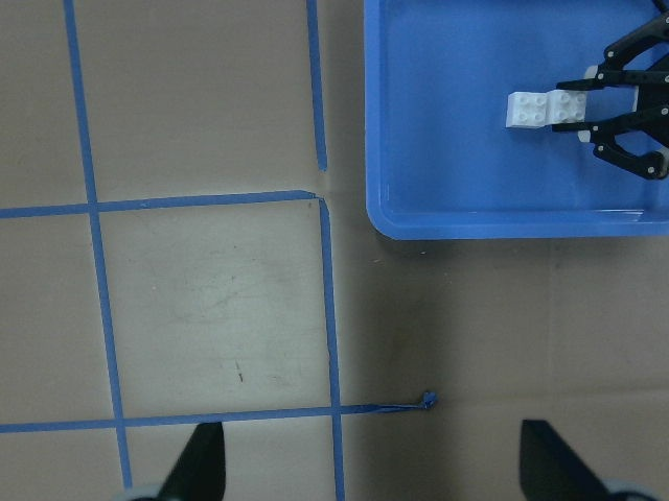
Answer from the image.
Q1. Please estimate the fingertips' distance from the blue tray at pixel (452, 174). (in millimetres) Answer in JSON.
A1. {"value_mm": 385}

